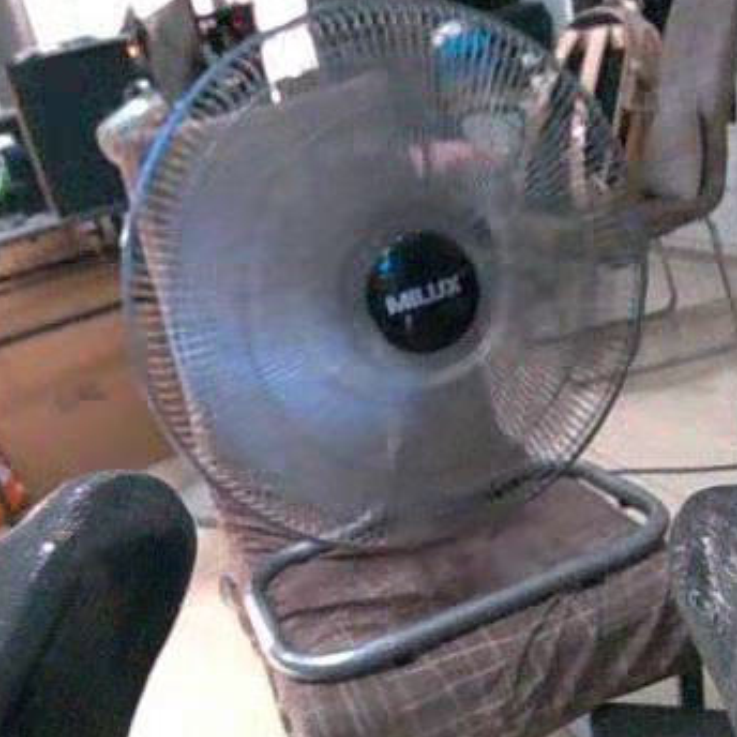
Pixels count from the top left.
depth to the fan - 68.8 centimeters
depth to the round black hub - 69.1 centimeters
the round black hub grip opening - 9.3 centimeters
